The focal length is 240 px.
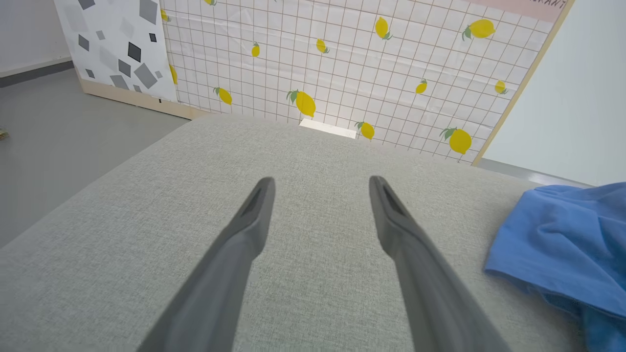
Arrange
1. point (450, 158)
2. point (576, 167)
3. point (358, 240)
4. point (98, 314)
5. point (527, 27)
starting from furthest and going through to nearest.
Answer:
point (576, 167) → point (450, 158) → point (527, 27) → point (358, 240) → point (98, 314)

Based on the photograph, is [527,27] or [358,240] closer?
[358,240]

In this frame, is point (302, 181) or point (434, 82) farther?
point (434, 82)

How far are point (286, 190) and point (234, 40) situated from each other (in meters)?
0.78

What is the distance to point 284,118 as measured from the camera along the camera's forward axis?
38.12 inches

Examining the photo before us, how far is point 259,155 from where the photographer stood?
33.7 cm

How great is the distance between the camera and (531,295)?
0.21 meters

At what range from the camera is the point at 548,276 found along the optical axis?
0.19m

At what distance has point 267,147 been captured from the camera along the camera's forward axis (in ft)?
1.17

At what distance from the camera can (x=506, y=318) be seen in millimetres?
189

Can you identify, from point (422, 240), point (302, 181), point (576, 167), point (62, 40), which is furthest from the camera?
point (62, 40)

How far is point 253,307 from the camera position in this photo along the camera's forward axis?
0.18 metres

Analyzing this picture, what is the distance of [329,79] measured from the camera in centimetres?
85.1

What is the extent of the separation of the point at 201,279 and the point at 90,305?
0.611 feet

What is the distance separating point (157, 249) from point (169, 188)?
84 mm

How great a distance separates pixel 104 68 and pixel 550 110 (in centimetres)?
189.4

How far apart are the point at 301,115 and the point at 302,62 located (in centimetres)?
20.0

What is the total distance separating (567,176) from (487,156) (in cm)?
37.4

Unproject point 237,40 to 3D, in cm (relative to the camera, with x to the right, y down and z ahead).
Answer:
(-26.3, -44.7, 84.6)

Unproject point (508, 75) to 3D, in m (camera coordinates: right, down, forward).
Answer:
(0.611, -0.280, 0.718)

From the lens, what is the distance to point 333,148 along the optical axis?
37.9 cm

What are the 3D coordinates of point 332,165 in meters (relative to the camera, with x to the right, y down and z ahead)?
(0.030, -0.002, 0.337)

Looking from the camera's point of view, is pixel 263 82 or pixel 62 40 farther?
pixel 62 40
